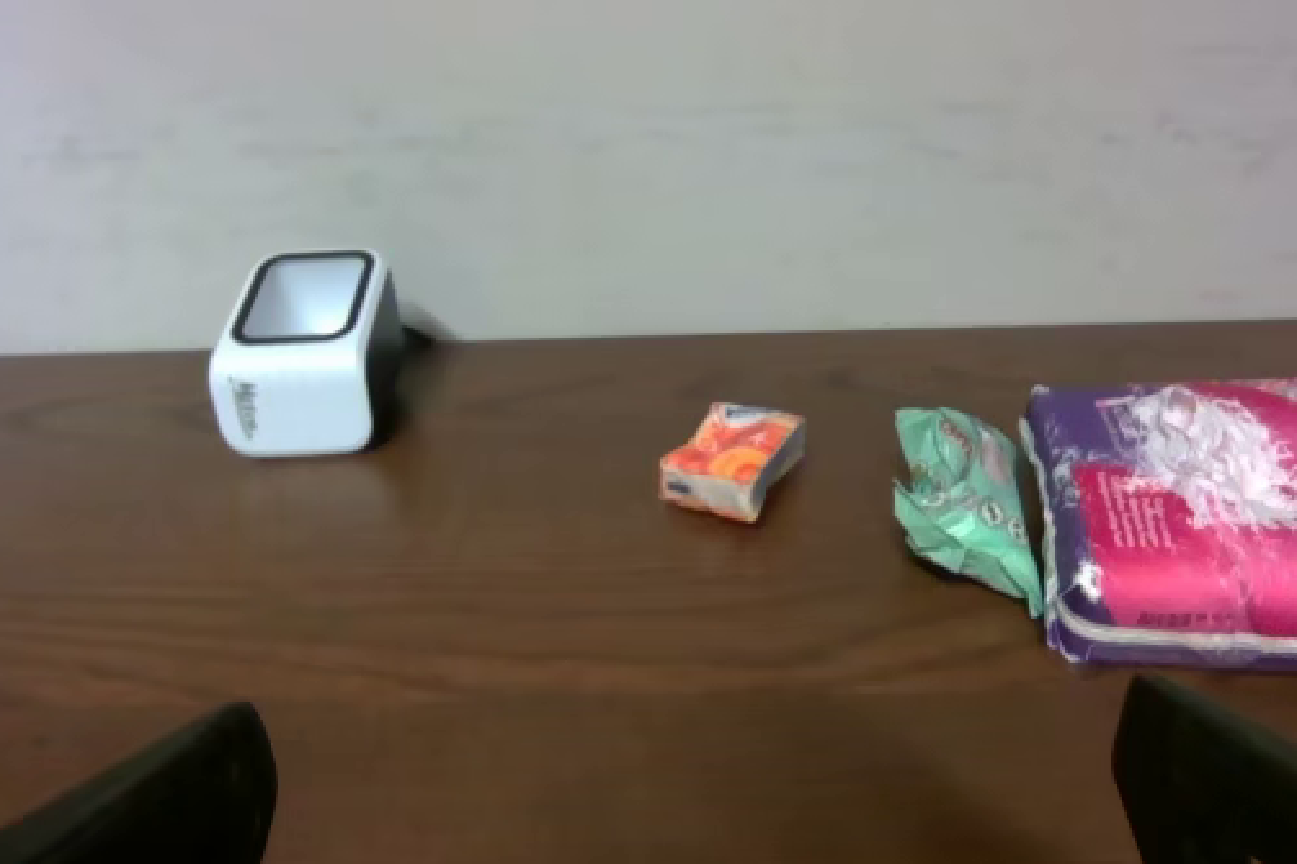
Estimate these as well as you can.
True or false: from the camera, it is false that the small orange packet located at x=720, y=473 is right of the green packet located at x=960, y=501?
true
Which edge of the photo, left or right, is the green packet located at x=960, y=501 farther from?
left
